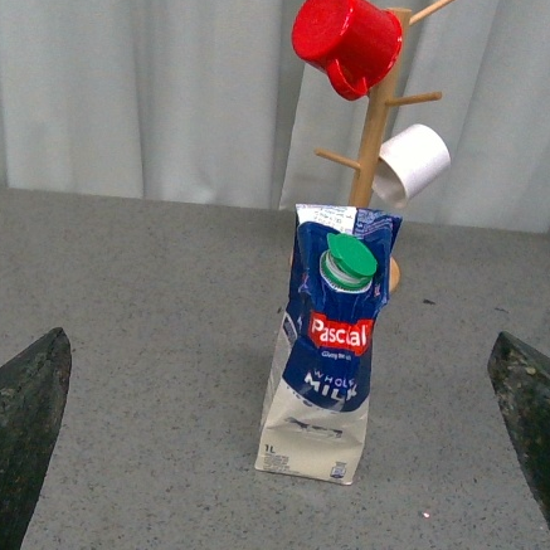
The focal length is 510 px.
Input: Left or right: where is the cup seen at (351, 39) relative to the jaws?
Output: That's right.
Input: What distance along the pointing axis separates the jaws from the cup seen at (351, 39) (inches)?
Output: 13.9 inches or so.
